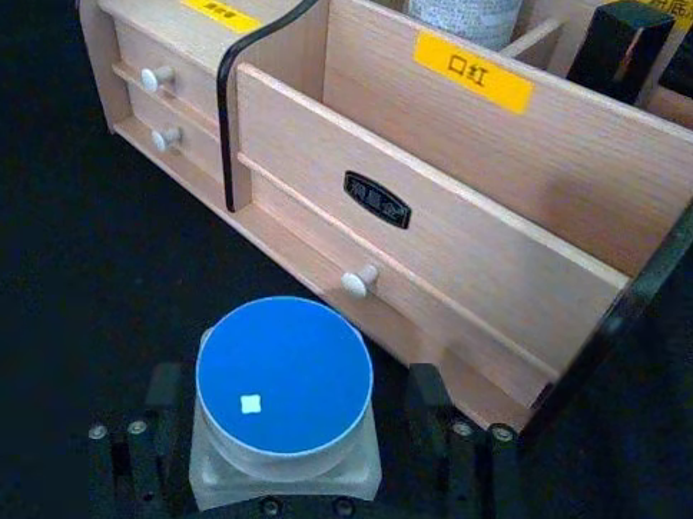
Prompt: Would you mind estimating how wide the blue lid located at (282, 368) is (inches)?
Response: Roughly 2.1 inches.

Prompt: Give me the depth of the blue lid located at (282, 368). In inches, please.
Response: Roughly 6.8 inches.

